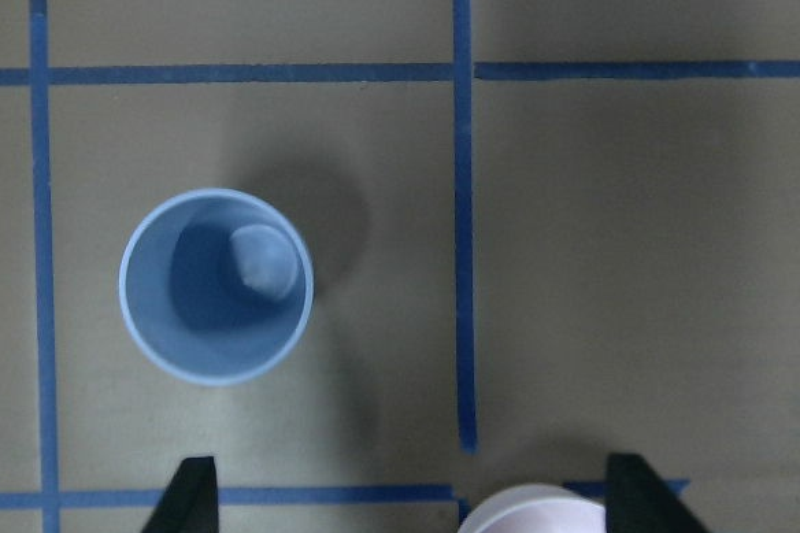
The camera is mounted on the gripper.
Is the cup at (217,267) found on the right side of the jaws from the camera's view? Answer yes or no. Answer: No.
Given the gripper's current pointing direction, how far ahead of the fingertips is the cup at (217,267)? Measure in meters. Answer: 0.201 meters ahead.
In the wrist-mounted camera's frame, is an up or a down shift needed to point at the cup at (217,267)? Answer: Shift up, then it points at the cup at (217,267).
